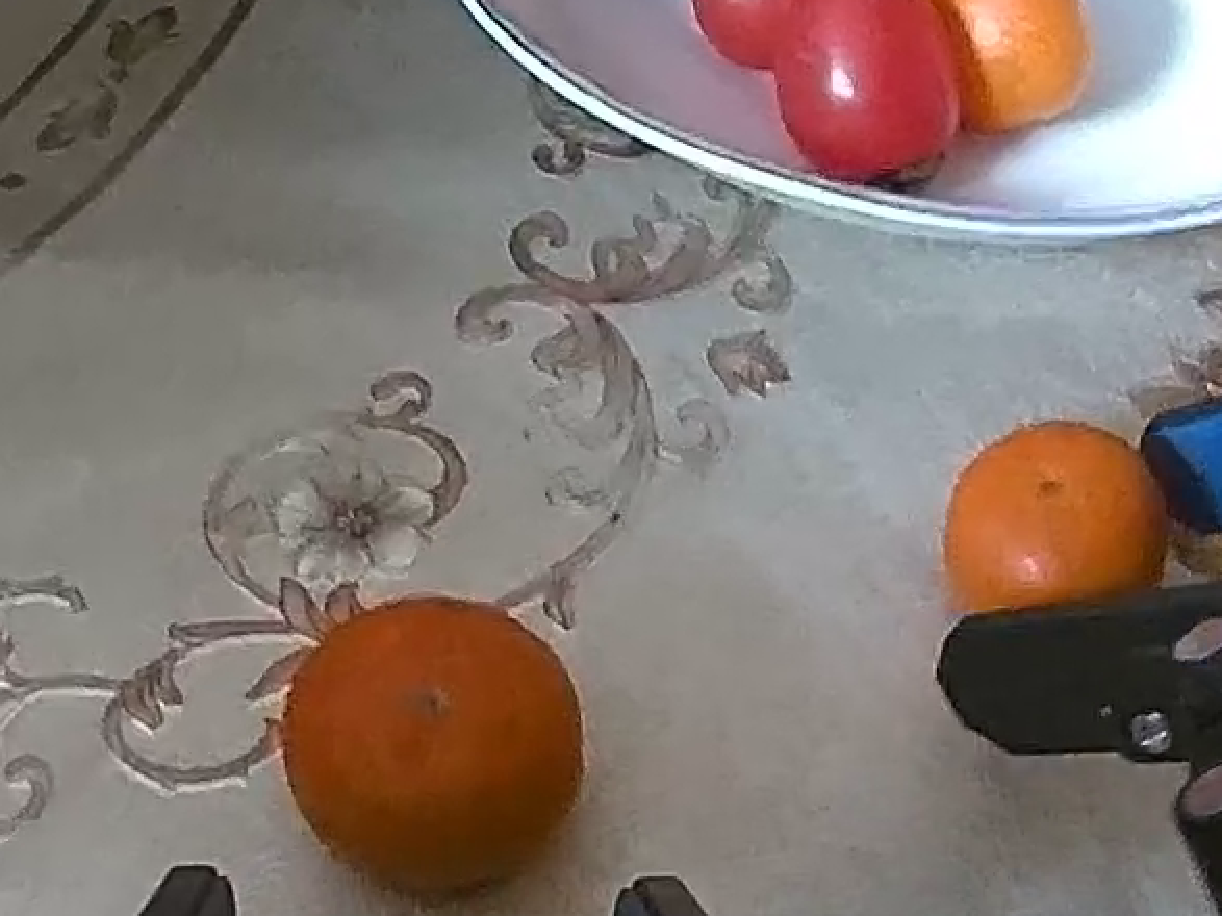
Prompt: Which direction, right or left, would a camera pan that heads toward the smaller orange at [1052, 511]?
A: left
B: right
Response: B

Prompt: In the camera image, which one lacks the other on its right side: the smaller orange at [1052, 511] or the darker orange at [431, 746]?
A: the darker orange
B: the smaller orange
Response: B

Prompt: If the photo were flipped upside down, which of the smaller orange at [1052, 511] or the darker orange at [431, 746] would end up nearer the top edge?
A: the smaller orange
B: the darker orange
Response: B

